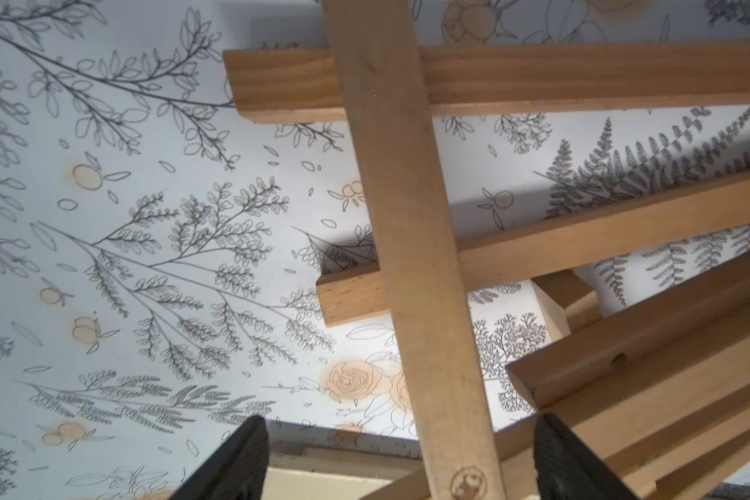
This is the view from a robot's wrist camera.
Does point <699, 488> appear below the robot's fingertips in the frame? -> Yes.
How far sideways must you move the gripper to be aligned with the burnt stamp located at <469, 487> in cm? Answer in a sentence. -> I need to move sideways to line up with the burnt stamp located at <469, 487>, and the move is 1.9 centimetres to the right.
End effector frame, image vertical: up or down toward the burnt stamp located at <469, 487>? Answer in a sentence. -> As shown by the wrist cam, the gripper reaches the burnt stamp located at <469, 487> in aim by moving down.
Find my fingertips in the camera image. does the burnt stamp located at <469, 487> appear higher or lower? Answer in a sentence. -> The burnt stamp located at <469, 487> is lower in the camera image.
